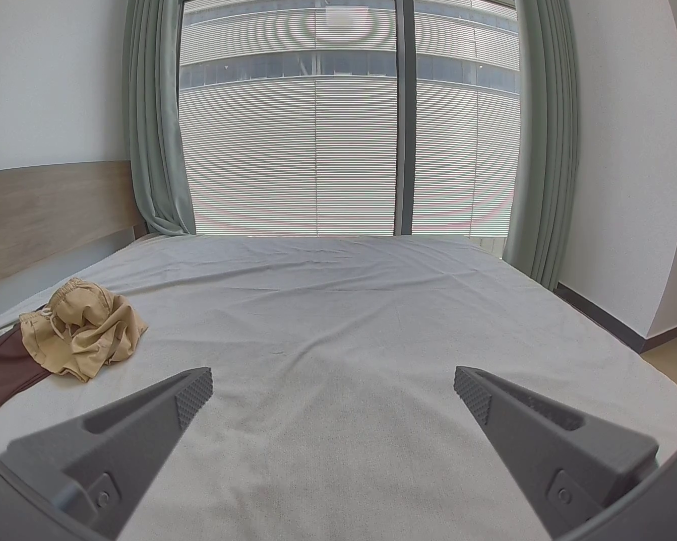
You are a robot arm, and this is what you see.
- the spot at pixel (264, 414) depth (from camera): 40.3 cm
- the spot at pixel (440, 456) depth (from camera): 31.9 cm
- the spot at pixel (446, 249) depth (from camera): 122.9 cm
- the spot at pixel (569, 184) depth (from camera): 126.3 cm
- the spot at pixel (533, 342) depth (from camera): 53.7 cm
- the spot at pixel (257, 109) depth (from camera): 129.1 cm
